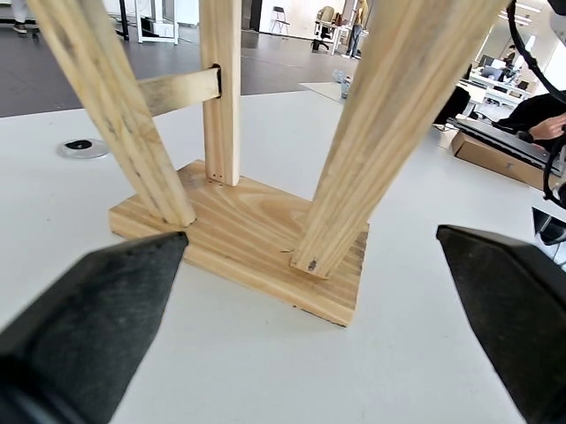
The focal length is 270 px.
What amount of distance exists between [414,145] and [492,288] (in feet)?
0.290

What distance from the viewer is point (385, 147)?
0.140m

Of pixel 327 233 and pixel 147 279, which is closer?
pixel 147 279

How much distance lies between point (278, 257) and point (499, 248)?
17.5cm

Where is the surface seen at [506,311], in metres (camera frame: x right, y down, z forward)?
(0.051, 0.021, 0.066)

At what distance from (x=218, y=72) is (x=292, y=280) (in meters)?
0.186

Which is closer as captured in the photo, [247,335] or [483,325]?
[483,325]

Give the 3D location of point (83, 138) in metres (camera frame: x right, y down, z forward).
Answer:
(-0.273, -0.111, 0.340)

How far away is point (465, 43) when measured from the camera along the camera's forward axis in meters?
0.105

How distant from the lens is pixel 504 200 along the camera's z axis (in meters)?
0.543

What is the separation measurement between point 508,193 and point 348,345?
57.9cm

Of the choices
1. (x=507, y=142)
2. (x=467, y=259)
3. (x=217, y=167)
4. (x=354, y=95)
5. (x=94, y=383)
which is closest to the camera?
(x=94, y=383)

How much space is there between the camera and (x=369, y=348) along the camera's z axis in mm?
211

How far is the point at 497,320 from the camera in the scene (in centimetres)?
6.9

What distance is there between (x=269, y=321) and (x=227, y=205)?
12.2 centimetres

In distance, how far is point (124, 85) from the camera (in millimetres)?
158

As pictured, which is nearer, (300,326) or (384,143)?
(384,143)

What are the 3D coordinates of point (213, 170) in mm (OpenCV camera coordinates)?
(-91, -59, 285)

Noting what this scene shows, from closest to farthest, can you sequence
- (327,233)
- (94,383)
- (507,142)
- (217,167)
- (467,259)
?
(94,383) < (467,259) < (327,233) < (217,167) < (507,142)

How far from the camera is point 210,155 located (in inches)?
10.81

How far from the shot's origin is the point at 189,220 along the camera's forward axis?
0.231 m

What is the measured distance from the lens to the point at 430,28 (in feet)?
0.345

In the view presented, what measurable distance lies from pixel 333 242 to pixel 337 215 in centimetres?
2.4
